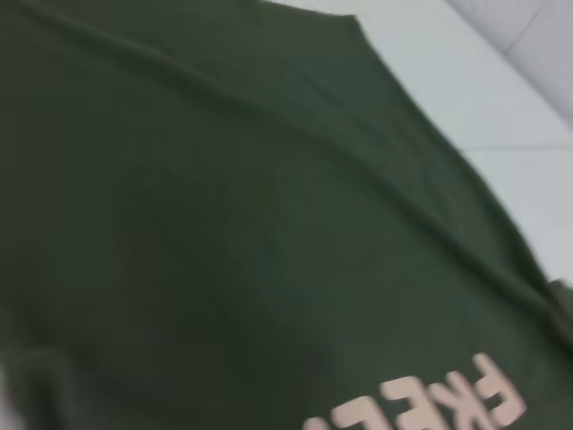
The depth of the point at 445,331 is 387 millimeters.
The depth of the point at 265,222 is 384 millimeters.
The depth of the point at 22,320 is 263 millimeters.
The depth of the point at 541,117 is 768 millimeters.
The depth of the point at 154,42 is 477 millimeters.
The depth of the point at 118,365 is 270 millimeters.
